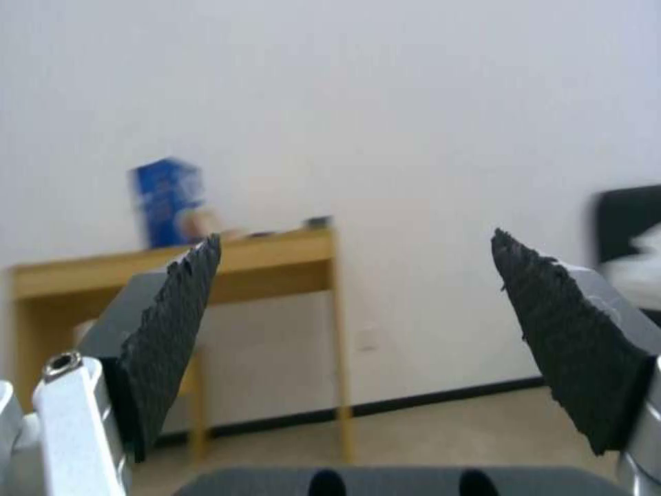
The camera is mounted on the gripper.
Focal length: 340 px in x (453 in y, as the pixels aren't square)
Can you tell how far the wall at [385, 104] is from the camera?
A: 1.94 m
B: 6.98 m
C: 13.24 m
D: 3.68 m
Answer:
A
Is the surface at [332, 89] farther from the camera than the surface at [130, 259], or is it the other way around?
A: the surface at [332, 89]
B: the surface at [130, 259]
Answer:
A
Find the depth of the surface at [417, 25].
A: 1.95 m
B: 0.53 m
C: 1.01 m
Answer:
A
